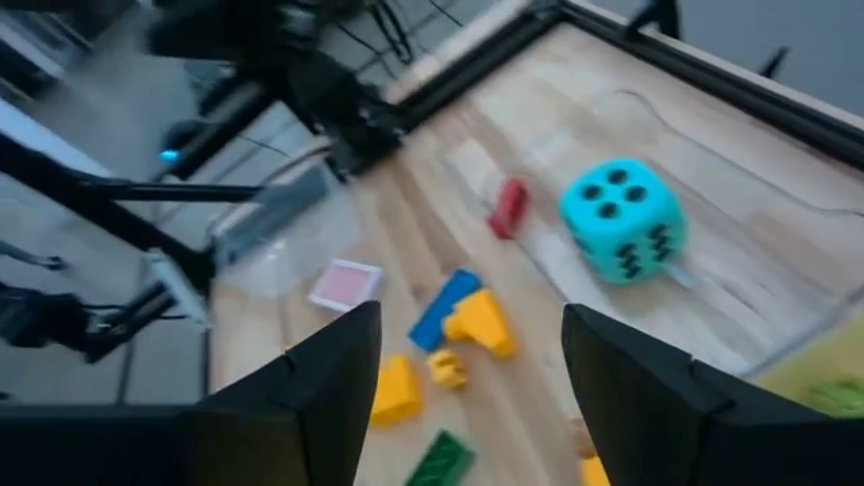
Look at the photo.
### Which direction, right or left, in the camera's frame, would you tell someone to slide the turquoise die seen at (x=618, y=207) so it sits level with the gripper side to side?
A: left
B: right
A: left

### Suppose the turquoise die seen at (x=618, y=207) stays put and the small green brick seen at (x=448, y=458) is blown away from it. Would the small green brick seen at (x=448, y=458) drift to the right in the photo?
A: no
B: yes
A: no

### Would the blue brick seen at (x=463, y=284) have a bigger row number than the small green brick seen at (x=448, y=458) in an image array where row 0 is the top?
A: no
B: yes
A: no

